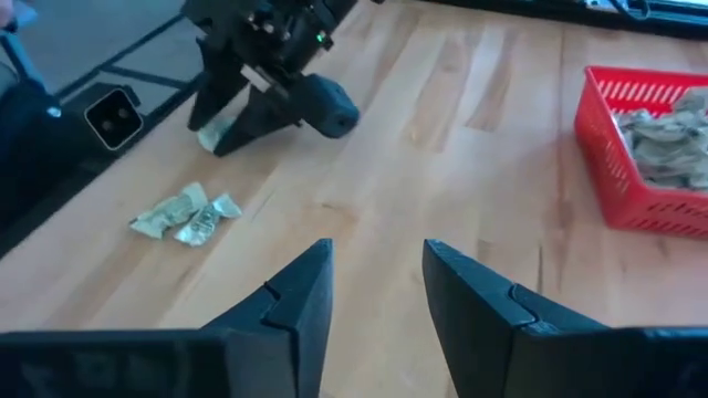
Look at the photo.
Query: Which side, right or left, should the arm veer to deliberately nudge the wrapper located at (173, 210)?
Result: left
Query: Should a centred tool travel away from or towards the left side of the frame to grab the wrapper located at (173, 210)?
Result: towards
